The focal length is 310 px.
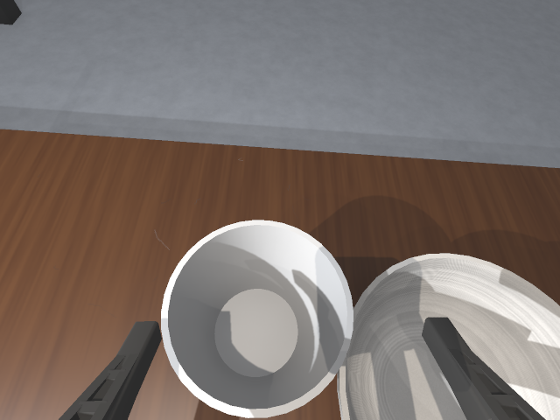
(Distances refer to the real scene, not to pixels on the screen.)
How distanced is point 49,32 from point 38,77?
305 millimetres

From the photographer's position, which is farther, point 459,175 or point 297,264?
point 459,175

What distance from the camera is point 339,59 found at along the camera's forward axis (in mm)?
1422

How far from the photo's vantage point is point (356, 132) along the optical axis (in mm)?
1192

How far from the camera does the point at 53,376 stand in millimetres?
187

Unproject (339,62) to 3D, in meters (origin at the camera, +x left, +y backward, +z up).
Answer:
(-0.277, -1.413, 0.683)

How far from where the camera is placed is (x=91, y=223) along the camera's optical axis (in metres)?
0.239

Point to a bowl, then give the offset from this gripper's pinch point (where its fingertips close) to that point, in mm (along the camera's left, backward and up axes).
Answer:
[481,316], offset (-131, -85, -25)

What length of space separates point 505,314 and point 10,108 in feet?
4.947

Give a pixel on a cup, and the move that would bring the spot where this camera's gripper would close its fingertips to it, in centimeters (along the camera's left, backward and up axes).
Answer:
(256, 318), offset (2.1, -9.0, -2.8)

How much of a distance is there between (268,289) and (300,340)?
0.041 m

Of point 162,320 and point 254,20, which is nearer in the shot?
point 162,320

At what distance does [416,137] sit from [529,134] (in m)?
0.511

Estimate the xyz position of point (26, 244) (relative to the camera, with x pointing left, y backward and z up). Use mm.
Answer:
(188, -226, -26)

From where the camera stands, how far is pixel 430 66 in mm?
1457

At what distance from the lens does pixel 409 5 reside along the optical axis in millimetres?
1741

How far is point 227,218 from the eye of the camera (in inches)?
9.91

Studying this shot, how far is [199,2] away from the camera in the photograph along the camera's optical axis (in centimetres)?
157.1

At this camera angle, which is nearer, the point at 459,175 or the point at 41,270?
the point at 41,270
